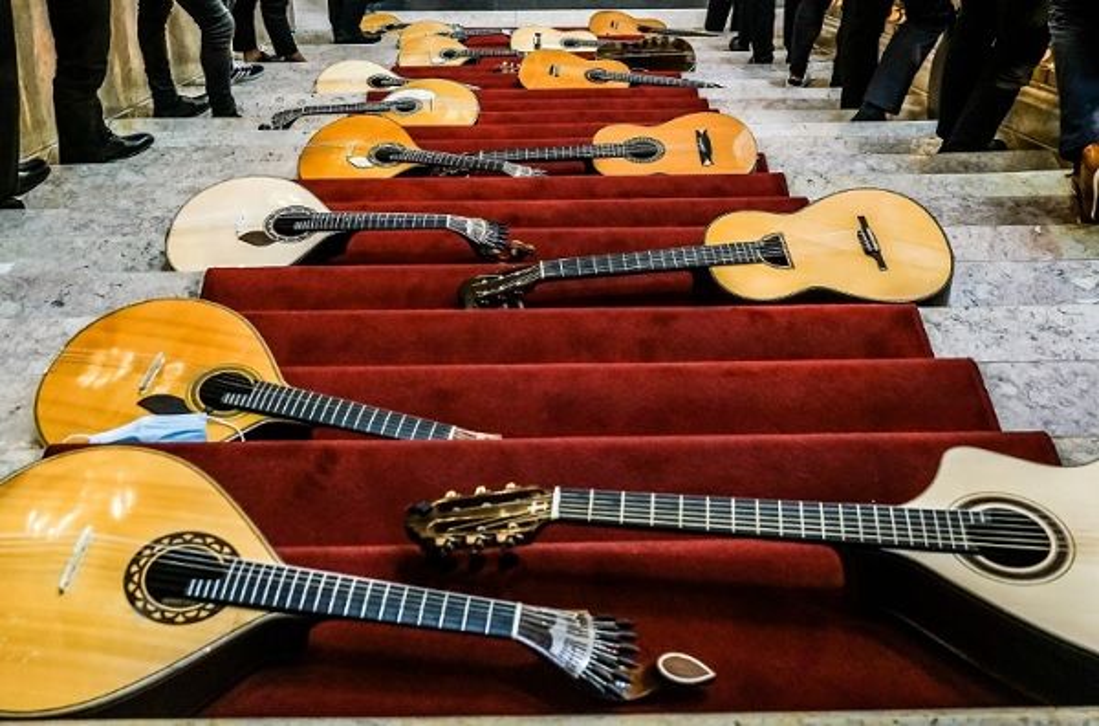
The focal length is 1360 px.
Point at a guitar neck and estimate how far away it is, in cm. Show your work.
Pixel: (775, 517)
Opposite edges: (552, 503), (980, 536)
Apparent span = √((980 - 552)² + (536 - 503)²) = 429 px
Actual span ≈ 51.9 cm
Depth = focal length · actual span / apparent span = 1360 · 51.9 / 429 = 164.5 cm
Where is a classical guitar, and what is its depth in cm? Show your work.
Pixel: (779, 255)
Opposite edges: (464, 285), (947, 241)
Apparent span = √((947 - 464)² + (285 - 241)²) = 485 px
Actual span ≈ 86.6 cm
Depth = focal length · actual span / apparent span = 1360 · 86.6 / 485 = 242.8 cm
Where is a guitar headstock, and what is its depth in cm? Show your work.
Pixel: (478, 519)
Opposite edges: (405, 530), (550, 508)
Apparent span = √((550 - 405)² + (530 - 508)²) = 147 px
Actual span ≈ 18.0 cm
Depth = focal length · actual span / apparent span = 1360 · 18.0 / 147 = 166.5 cm
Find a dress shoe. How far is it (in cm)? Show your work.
Pixel: (1088, 184)
Opposite edges: (1088, 222), (1090, 145)
Apparent span = √((1090 - 1088)² + (222 - 145)²) = 77 px
Actual span ≈ 16.1 cm
Depth = focal length · actual span / apparent span = 1360 · 16.1 / 77 = 284.4 cm
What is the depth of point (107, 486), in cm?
168.7
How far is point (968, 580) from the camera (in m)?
1.574
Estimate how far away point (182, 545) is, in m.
1.618
